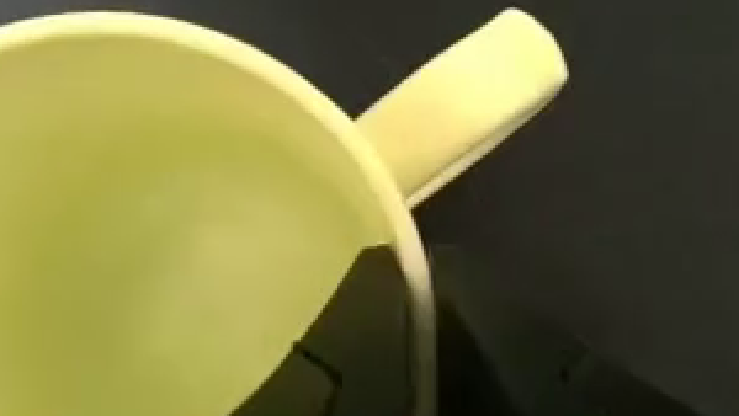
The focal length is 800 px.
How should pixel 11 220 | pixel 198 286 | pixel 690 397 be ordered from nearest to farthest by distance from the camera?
1. pixel 11 220
2. pixel 198 286
3. pixel 690 397

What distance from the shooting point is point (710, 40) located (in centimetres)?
19.0

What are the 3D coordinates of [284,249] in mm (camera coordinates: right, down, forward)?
(-16, 8, 149)

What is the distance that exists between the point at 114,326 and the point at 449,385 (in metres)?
0.08

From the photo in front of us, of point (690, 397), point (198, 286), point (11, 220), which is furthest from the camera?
point (690, 397)

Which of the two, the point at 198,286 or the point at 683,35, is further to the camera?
the point at 683,35

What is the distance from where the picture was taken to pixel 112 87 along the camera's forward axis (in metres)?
0.11

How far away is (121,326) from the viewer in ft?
0.49

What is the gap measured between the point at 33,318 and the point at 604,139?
0.423 ft

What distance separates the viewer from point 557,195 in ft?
0.61

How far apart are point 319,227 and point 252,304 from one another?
0.02 m

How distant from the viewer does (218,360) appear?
152 mm

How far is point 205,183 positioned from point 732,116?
12.5cm

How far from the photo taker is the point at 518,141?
18.8cm

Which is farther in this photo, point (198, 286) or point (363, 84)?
point (363, 84)

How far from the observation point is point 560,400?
66 millimetres

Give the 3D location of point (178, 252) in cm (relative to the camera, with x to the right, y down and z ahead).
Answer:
(-3.6, 0.8, 15.1)

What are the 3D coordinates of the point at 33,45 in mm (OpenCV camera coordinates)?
(-43, -21, 99)

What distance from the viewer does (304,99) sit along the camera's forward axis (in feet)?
0.31

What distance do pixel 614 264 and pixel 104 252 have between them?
11.2cm

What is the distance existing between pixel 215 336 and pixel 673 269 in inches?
4.11

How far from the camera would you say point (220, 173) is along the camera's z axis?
143 millimetres

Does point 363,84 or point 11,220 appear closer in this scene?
point 11,220
